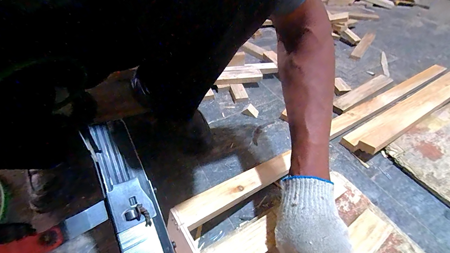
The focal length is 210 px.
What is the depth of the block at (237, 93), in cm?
62.2
